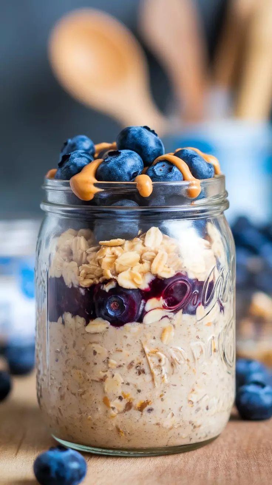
Question: I want to know how far the wooden spoon at (104, 67) is from the camera.
Answer: 568 millimeters

Question: I want to know how far the blueberry at (118, 305) is from the camera.
Answer: 300 millimeters

Question: I want to know how far the fresh blueberry at (141, 142) is from the camera.
Answer: 313 millimeters

Question: I want to know how far pixel (228, 370) is from the camera.
Answer: 332 millimeters

Question: I want to know how far pixel (21, 135) is from the camera.
Answer: 586 millimeters

Question: I want to know how far pixel (21, 145) is from the camera.
Answer: 587 millimeters

Question: Tell me the distance from the viewpoint to pixel (49, 407).
Answer: 326 millimeters

Question: Roughly how far is the blueberry at (118, 305) from the wooden spoon at (104, 67) in the actual scene?
Answer: 302 millimeters

